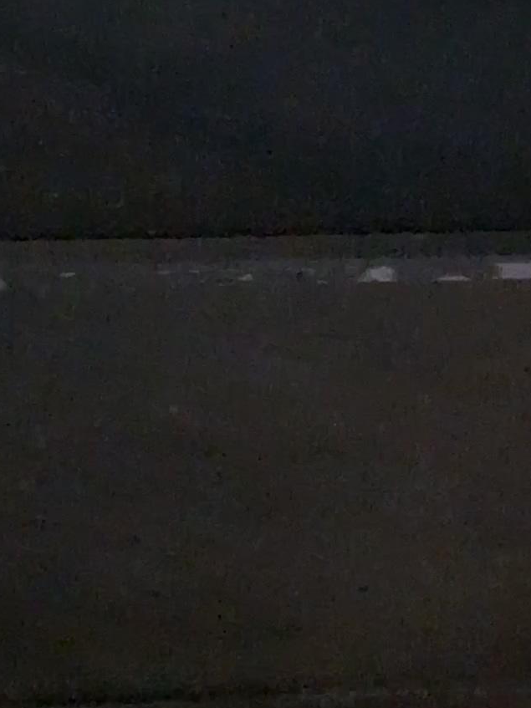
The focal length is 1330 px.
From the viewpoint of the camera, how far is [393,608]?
69.2 inches

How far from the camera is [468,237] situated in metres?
2.53

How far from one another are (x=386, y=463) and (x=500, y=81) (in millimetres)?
1664

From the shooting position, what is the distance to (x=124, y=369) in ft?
7.10

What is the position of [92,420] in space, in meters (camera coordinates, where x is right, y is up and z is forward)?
(-0.27, -0.10, 2.07)

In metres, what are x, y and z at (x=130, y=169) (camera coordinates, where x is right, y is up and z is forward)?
(-0.30, 0.41, 2.98)

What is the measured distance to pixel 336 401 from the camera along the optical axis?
2089 mm

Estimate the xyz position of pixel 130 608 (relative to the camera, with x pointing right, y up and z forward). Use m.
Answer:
(-0.18, -0.33, 1.77)

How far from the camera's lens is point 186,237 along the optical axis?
265 cm

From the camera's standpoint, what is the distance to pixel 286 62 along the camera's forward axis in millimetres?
3417

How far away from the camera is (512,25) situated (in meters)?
3.62

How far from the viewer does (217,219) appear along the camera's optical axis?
2829 millimetres

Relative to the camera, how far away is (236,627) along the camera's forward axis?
1.74m
